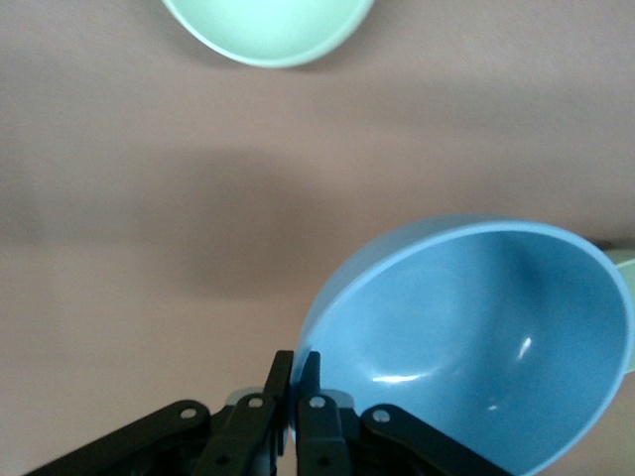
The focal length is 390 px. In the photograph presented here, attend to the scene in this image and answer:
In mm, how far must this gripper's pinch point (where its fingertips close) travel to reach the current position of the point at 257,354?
247

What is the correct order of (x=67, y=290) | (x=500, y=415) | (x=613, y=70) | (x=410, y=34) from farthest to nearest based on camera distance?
(x=67, y=290) → (x=613, y=70) → (x=410, y=34) → (x=500, y=415)

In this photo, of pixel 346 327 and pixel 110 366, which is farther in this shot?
pixel 110 366

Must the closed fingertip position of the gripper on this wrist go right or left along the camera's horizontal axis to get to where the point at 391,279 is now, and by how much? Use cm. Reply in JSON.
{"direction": "right", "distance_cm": 4.4}

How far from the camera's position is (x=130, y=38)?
271mm

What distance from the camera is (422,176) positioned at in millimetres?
328

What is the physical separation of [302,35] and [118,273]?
257 millimetres

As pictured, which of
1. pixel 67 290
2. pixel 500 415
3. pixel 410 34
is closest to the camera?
pixel 500 415

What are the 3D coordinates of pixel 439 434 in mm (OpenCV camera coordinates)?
(32, 52, 103)

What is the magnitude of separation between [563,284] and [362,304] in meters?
0.085

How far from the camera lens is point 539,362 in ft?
0.579

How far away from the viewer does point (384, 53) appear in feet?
0.937

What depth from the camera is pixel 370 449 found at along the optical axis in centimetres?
10.7

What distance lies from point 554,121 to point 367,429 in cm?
31.5

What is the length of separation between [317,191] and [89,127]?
18.5 centimetres

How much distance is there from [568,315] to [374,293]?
0.083 metres

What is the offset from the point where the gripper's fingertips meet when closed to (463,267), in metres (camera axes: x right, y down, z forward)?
(0.077, -0.051, 0.015)

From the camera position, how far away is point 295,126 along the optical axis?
0.999 ft

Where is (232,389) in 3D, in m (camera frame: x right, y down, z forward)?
(-0.096, 0.160, 0.417)

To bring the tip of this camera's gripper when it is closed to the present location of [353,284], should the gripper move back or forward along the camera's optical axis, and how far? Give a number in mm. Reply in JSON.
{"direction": "back", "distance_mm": 42}

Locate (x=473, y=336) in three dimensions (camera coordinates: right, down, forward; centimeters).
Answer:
(7.7, 4.7, 19.2)

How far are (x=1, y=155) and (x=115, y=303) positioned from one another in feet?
0.499

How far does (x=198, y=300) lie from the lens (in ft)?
1.204

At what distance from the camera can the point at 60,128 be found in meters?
0.293

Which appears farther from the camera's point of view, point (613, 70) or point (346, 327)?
point (613, 70)

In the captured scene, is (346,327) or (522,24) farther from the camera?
(522,24)

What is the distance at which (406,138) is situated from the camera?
314 millimetres
